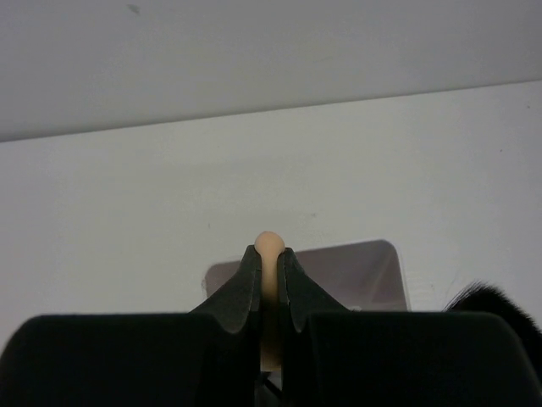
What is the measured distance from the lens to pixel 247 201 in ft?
1.09

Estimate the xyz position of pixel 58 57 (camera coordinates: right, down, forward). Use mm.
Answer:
(-218, -150, 329)

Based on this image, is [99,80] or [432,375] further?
[99,80]

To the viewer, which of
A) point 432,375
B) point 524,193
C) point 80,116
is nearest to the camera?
point 432,375

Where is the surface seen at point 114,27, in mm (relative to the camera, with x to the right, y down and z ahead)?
(-150, -166, 304)

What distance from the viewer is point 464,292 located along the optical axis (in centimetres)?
26.5

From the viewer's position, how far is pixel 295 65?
1.109 ft

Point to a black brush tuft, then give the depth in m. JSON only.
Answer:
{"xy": [499, 297], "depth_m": 0.260}

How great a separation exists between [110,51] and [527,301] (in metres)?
0.43

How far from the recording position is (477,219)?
0.964 ft

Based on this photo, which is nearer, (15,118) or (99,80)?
(99,80)

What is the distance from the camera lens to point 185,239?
32.3 centimetres

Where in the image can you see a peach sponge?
(268, 244)

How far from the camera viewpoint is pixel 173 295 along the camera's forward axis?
0.30 m

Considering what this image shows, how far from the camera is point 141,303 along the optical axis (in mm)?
297

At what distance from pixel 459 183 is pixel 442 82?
0.12 m

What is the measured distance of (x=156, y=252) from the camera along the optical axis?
1.050ft

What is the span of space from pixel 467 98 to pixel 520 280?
20.0 centimetres

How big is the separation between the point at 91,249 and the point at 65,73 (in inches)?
7.35
